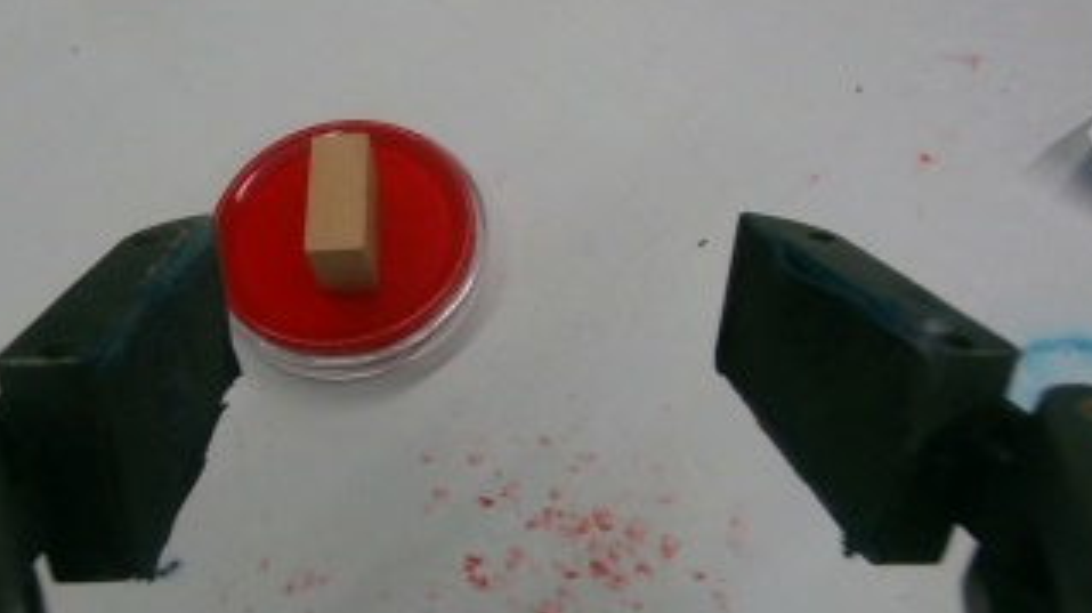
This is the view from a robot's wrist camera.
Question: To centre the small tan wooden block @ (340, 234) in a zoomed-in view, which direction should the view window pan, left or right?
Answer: left

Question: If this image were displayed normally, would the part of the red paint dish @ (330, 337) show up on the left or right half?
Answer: left

